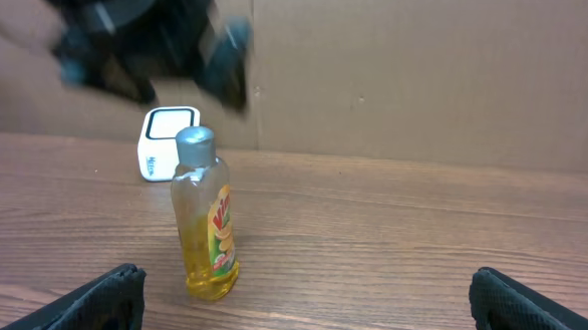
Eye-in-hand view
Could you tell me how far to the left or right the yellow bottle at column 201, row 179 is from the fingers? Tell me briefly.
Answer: For the yellow bottle at column 201, row 179: 0.096 m left.
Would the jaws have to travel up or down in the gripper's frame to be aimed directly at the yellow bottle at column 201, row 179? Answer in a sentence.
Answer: Move the gripper down.
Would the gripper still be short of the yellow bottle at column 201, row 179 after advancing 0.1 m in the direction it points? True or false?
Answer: True.
